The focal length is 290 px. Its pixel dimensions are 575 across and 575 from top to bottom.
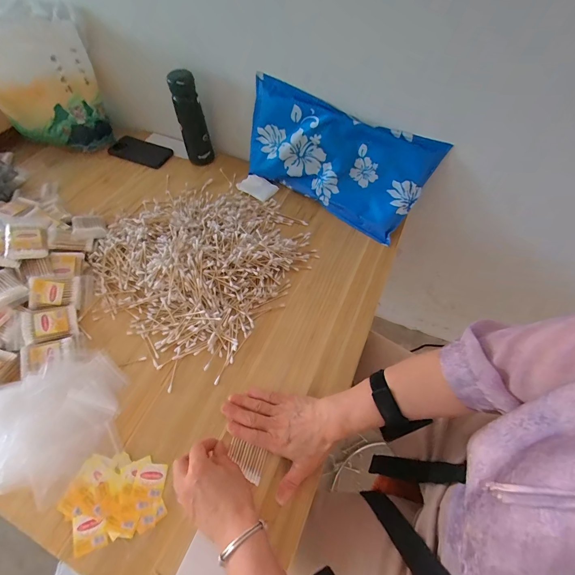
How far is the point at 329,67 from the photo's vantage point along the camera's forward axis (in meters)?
0.423

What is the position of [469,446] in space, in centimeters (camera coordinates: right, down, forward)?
(18.4, 16.1, 29.6)

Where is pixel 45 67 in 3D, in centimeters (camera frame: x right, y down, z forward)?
(-52.3, -47.6, 63.5)

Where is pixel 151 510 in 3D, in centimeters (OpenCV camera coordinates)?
(-17.1, 28.0, 36.9)

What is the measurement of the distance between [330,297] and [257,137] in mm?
368

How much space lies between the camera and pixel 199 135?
65.3 cm

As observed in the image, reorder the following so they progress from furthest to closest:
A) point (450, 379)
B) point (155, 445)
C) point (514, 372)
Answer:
point (155, 445) > point (450, 379) > point (514, 372)

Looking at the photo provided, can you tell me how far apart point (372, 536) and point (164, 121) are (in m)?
0.940

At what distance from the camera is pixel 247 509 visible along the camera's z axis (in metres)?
0.316

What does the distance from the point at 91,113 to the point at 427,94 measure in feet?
2.427

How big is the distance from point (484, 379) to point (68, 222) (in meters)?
0.733

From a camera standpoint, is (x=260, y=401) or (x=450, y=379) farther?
(x=260, y=401)

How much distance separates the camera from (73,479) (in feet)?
1.238

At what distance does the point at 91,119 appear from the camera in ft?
2.289

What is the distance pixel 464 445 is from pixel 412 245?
42.0cm

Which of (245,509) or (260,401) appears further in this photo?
(260,401)

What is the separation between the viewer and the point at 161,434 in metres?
0.417

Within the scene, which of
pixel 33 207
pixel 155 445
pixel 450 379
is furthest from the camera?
pixel 33 207

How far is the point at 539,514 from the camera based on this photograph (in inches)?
7.92

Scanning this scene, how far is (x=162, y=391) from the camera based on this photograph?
0.448 metres

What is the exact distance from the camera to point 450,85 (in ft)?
1.019

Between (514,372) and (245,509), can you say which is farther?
(245,509)

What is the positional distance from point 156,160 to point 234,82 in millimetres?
266
